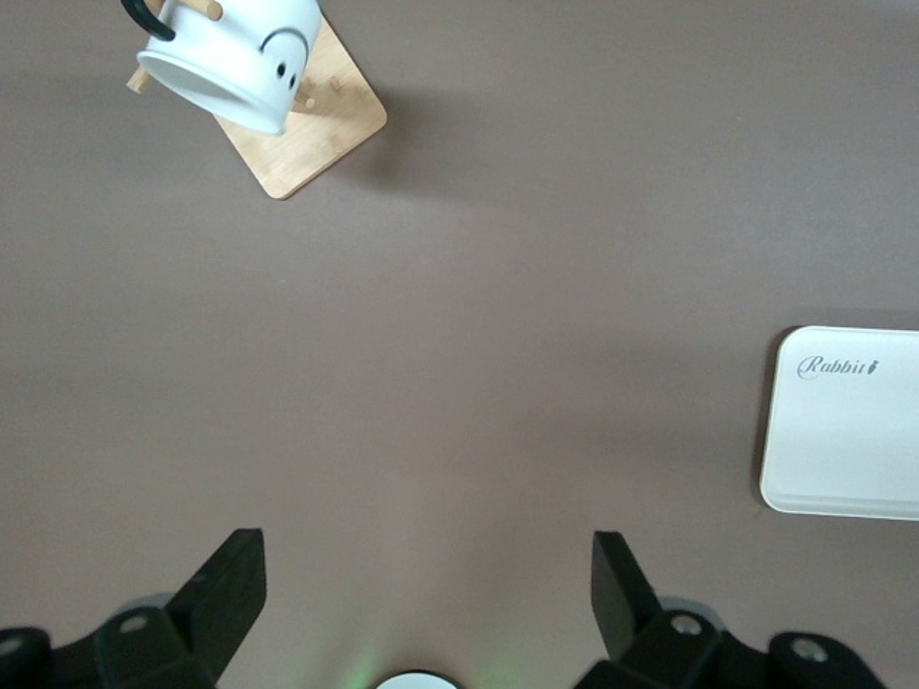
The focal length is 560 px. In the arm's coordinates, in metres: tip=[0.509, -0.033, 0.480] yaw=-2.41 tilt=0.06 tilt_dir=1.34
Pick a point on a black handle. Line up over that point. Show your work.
Black handle: at (164, 35)
Where the gripper would land: (476, 352)
Error right in the picture ≈ -0.164 m
Error up in the picture ≈ 0.225 m
Picture right, in the arm's axes = (cos(yaw), sin(yaw)) = (cos(-2.41), sin(-2.41)) = (-0.744, -0.668)
Picture up, in the arm's axes = (-sin(yaw), cos(yaw)) = (0.668, -0.744)
Move = error right × picture right + error up × picture up = -0.164 × (-0.744, -0.668) + 0.225 × (0.668, -0.744) = (0.272, -0.058) m
New position = tip + move = (0.509, -0.033) + (0.272, -0.058) = (0.781, -0.091) m
Length of the move = √(0.272² + (-0.058)²) = 0.278 m
Lined up before moving (within 0.02 m)? 0.278 ≥ 0.02, so no
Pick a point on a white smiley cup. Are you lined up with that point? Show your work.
White smiley cup: at (237, 65)
Where the gripper would land: (476, 352)
Error right in the picture ≈ -0.130 m
Error up in the picture ≈ 0.214 m
Picture right, in the arm's axes = (cos(yaw), sin(yaw)) = (cos(-2.41), sin(-2.41)) = (-0.744, -0.668)
Picture up, in the arm's axes = (-sin(yaw), cos(yaw)) = (0.668, -0.744)
Move = error right × picture right + error up × picture up = -0.130 × (-0.744, -0.668) + 0.214 × (0.668, -0.744) = (0.240, -0.072) m
New position = tip + move = (0.509, -0.033) + (0.240, -0.072) = (0.749, -0.105) m
Length of the move = √(0.240² + (-0.072)²) = 0.251 m
Lined up (within 0.02 m)? 0.251 ≥ 0.02, so no
